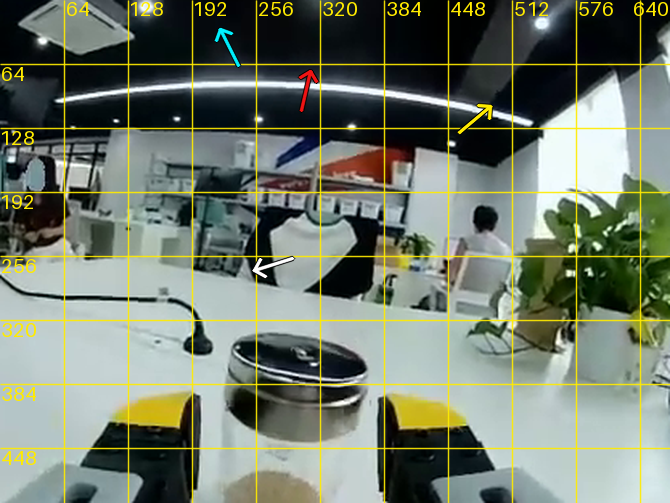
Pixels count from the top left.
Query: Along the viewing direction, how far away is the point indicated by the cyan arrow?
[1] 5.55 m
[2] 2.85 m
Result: 2
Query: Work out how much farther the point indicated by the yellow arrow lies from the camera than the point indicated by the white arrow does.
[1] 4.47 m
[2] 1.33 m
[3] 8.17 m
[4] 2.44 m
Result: 4
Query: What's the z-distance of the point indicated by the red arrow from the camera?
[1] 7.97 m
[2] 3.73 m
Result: 2
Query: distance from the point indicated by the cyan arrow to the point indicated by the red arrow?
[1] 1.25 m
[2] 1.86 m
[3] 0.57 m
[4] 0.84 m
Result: 1
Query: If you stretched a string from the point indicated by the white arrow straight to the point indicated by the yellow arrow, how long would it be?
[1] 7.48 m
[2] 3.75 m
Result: 2
